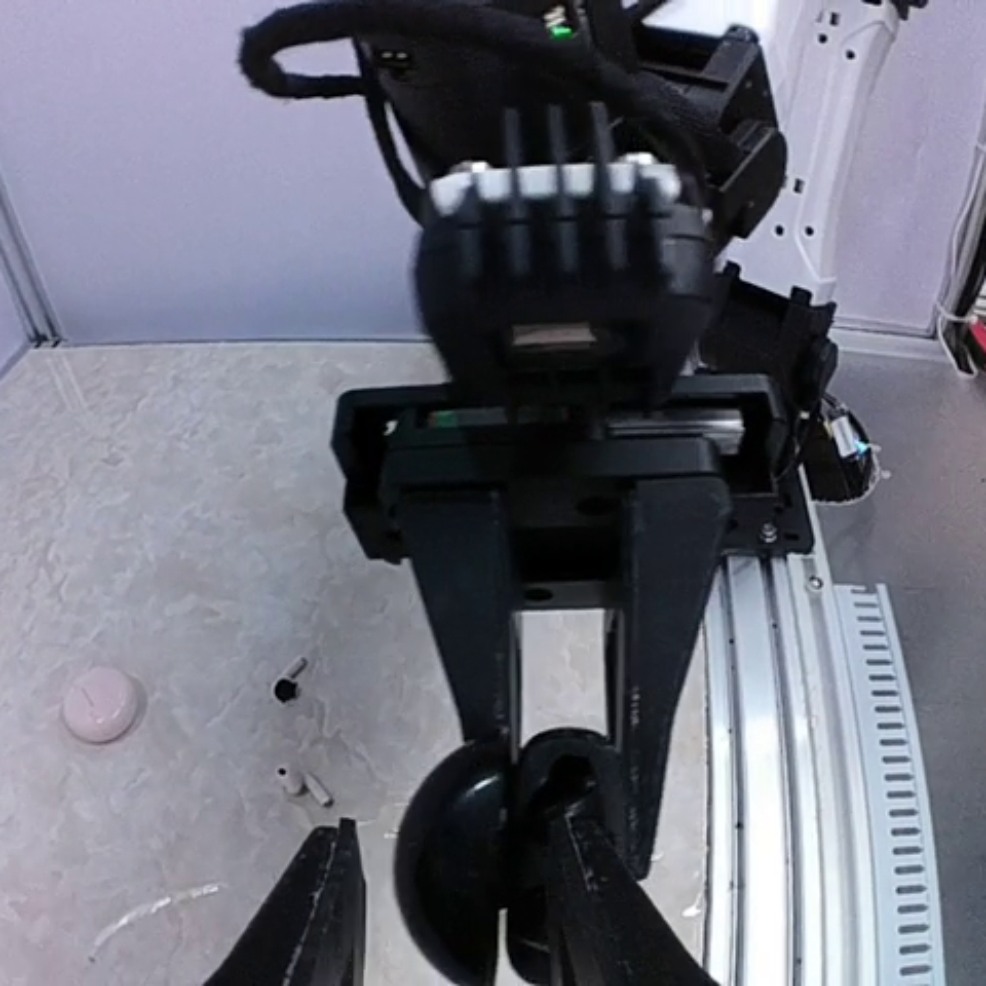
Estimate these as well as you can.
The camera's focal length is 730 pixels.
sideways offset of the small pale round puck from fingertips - 21 cm to the left
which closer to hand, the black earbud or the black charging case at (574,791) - The black charging case
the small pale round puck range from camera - 39 cm
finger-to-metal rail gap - 32 cm
